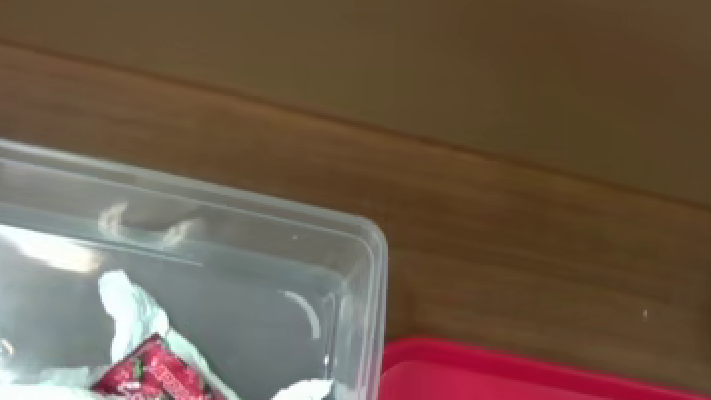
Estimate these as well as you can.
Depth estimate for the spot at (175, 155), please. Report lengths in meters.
0.484 meters.
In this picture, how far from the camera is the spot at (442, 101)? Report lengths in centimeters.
Somewhere near 48.0 centimeters.
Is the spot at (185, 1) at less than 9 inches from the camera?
No
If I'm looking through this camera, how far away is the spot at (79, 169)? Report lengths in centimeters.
It's 36.2 centimeters away.
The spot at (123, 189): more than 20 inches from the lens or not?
No
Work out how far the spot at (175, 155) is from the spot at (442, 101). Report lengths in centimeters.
~19.9 centimeters
